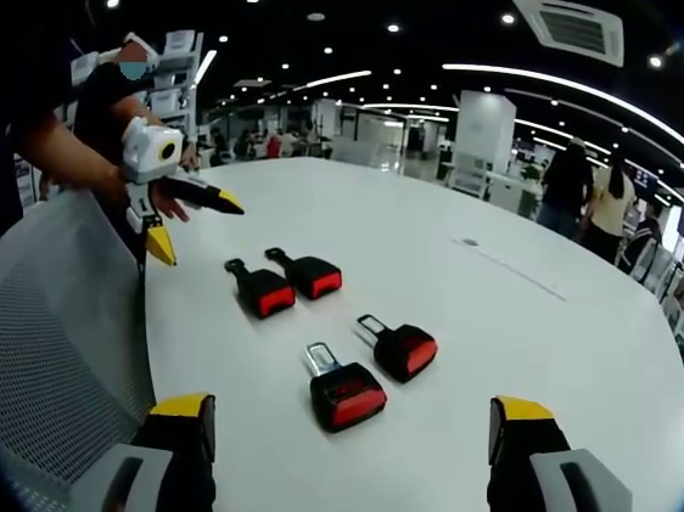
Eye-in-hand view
Assess if the point at x=325, y=465 is at a larger distance from the camera than the point at x=466, y=133. Reply YES or NO.
Answer:
NO
Quick one: the point at x=149, y=360 or the point at x=313, y=276, which is farther out from the camera?
Answer:
the point at x=313, y=276
Depth estimate for the point at x=447, y=157, please. Round it.
Answer:
193 inches
